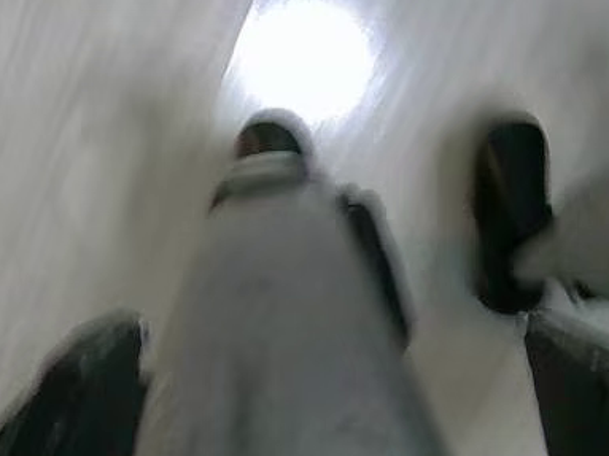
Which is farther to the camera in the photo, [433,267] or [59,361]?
[433,267]

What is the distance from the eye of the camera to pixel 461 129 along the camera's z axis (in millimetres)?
607

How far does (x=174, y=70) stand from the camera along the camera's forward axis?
567 millimetres

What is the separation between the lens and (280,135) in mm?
538

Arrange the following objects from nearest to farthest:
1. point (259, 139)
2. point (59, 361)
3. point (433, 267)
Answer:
point (59, 361)
point (259, 139)
point (433, 267)

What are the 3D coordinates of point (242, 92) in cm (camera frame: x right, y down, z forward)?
(-5.5, -11.9, 57.6)

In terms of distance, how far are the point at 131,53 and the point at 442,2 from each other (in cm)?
27.8

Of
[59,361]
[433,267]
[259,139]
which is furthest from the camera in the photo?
[433,267]

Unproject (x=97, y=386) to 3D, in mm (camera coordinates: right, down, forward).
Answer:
(-28, 22, 86)

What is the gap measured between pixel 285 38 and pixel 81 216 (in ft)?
0.797

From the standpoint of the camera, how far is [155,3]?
1.822 ft

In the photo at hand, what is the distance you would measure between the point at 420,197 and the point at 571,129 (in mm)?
152

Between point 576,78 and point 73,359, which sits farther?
point 576,78

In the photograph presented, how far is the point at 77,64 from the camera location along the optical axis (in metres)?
0.558

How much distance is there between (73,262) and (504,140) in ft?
1.325

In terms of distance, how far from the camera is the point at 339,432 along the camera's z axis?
4.58 inches

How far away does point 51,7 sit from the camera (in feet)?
1.797

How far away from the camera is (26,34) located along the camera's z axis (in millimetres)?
549

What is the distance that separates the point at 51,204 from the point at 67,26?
156mm

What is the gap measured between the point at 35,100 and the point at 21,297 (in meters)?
0.182

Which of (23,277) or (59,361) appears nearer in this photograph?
(59,361)

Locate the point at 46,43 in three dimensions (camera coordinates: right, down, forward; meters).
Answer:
(-0.221, -0.158, 0.552)

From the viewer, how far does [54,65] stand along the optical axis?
0.556m
